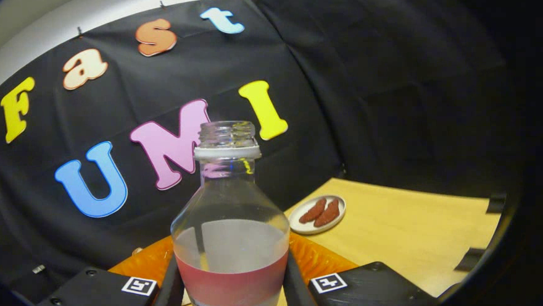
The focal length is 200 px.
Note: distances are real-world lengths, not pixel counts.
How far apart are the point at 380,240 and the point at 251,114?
2.421ft

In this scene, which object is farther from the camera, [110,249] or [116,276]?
[110,249]

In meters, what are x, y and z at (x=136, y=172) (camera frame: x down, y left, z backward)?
(0.087, 0.486, -0.615)

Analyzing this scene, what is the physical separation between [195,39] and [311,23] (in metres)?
0.61

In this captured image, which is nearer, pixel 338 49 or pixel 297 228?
pixel 297 228

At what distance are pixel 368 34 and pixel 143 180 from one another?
118.2 centimetres

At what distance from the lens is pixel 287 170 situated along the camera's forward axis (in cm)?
93.5

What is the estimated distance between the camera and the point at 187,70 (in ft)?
2.42

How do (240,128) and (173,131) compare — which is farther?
(173,131)

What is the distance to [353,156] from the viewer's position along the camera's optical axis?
3.639ft

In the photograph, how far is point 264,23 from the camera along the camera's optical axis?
96.6cm

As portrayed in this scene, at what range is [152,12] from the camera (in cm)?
65.4

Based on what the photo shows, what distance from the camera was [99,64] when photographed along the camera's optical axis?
54.0 centimetres

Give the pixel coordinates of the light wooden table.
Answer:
(408,233)

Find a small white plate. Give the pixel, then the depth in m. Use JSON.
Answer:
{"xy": [317, 214], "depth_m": 0.671}

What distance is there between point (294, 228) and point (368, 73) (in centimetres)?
82.4

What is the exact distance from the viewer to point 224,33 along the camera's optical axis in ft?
2.75

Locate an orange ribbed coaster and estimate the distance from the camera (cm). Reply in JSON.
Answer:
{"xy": [322, 258], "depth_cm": 9.8}

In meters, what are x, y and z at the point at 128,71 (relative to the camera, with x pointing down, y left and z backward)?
(-0.391, 0.569, -0.611)

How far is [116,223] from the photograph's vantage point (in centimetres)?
55.3
